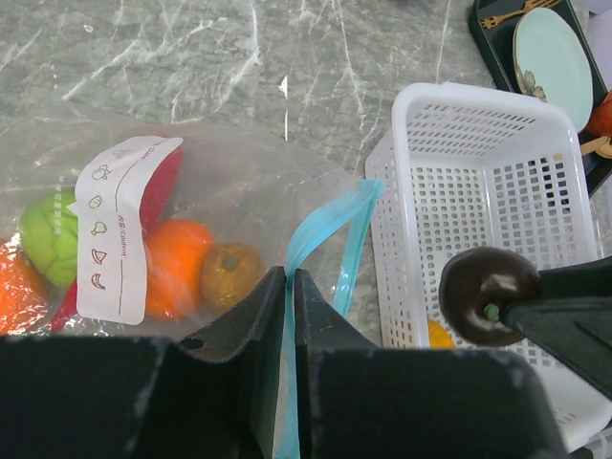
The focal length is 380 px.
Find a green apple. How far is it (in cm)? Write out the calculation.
Location: (48, 225)
Opposite edges: (45, 196), (55, 284)
Apparent span = sqrt((55 - 45)^2 + (284 - 196)^2) = 89 px
True span ≈ 5.8 cm
Distance from the camera = focal length * true span / apparent span = 380 * 5.8 / 89 = 24.8 cm
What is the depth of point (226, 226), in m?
0.342
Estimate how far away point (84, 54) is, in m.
0.307
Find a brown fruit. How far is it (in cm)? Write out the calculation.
Location: (232, 270)
Opposite edges: (207, 302), (250, 245)
Apparent span = sqrt((250 - 207)^2 + (302 - 245)^2) = 71 px
True span ≈ 5.0 cm
Distance from the camera = focal length * true span / apparent span = 380 * 5.0 / 71 = 26.8 cm
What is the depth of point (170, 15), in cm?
34.1
